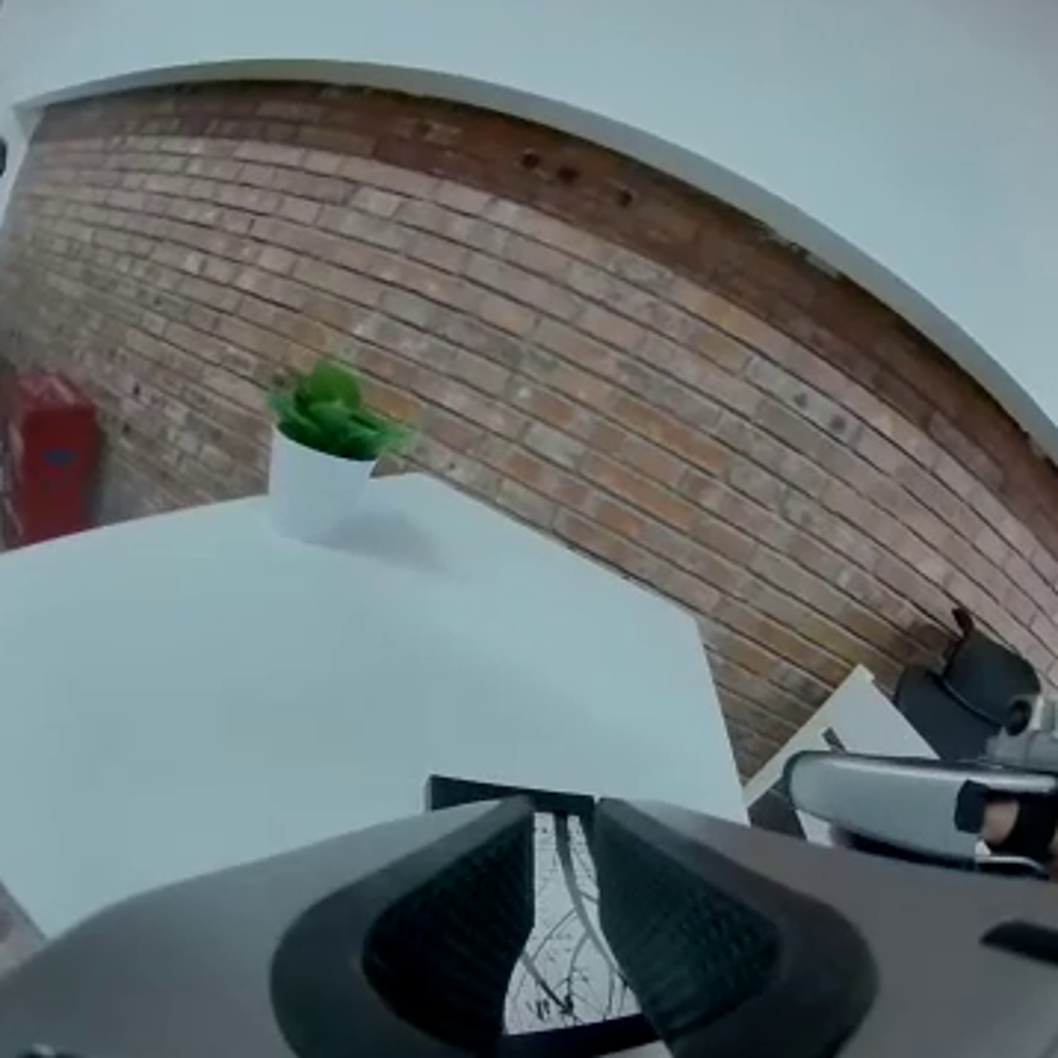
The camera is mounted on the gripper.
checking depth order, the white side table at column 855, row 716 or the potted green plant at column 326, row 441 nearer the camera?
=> potted green plant
